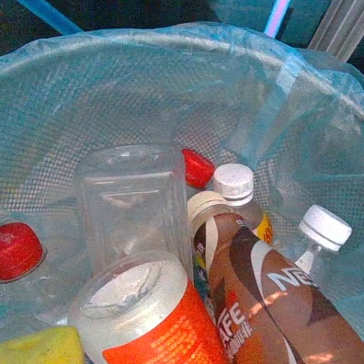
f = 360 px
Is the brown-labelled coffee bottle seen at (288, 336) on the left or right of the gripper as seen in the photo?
For alignment with the brown-labelled coffee bottle seen at (288, 336), the direction of travel is right.
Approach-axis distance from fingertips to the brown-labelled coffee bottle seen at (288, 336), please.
The along-axis distance from the fingertips to the brown-labelled coffee bottle seen at (288, 336) works out to 1.3 inches.
